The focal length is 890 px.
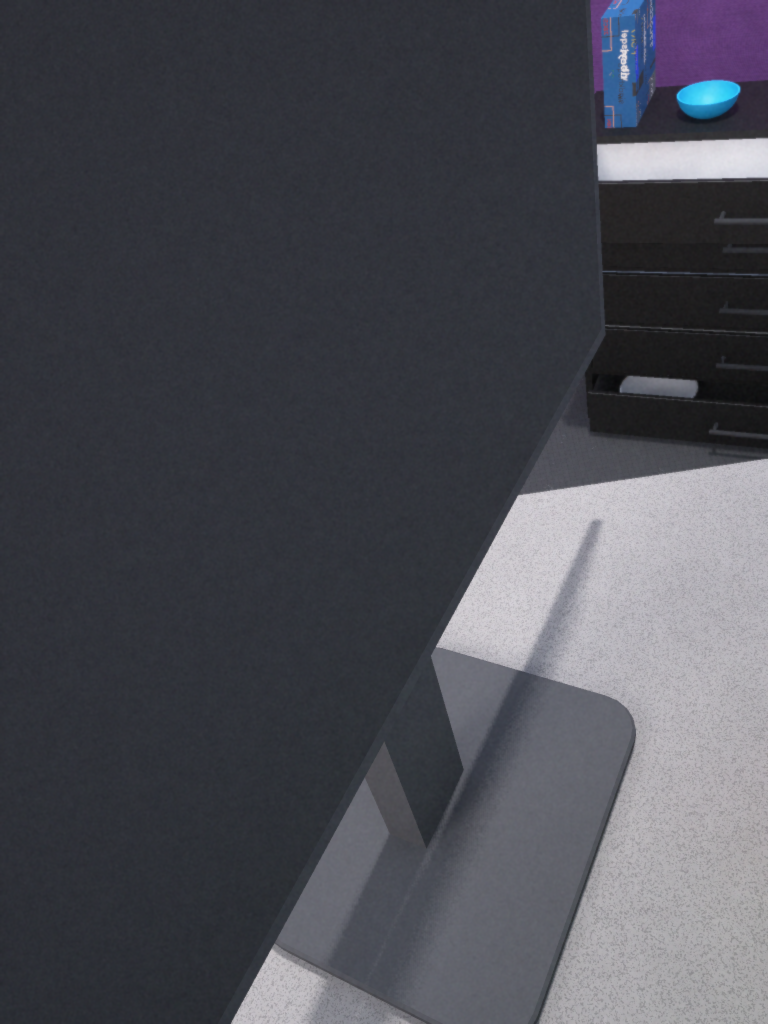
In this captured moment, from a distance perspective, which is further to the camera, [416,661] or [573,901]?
[573,901]

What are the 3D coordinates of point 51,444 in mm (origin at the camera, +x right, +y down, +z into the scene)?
(-81, -16, 215)

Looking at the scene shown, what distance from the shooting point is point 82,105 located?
0.205m

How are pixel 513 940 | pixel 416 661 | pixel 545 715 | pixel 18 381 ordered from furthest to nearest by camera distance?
1. pixel 545 715
2. pixel 513 940
3. pixel 416 661
4. pixel 18 381

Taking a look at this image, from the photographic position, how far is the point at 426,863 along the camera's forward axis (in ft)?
1.702

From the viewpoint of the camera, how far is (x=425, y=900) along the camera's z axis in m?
0.504

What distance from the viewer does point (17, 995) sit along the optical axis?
0.241 m

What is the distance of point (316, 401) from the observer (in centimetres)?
31.3

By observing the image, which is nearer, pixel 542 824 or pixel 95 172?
pixel 95 172

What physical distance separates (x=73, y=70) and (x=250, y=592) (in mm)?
163

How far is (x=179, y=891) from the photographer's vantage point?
0.975ft

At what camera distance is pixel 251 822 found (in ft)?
1.079

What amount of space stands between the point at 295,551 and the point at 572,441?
190.4cm

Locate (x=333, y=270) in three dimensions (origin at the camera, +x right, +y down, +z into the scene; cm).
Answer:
(-1.7, -8.4, 30.7)

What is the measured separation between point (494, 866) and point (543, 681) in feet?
0.423

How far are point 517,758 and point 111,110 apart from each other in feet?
1.474

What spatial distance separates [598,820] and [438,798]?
93 mm

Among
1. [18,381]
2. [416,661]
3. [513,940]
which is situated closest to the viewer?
[18,381]

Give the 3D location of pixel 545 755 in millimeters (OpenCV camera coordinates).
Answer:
(101, 152, 552)

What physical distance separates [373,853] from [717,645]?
0.867 ft

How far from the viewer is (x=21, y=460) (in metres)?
0.209

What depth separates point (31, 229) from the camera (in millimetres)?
199
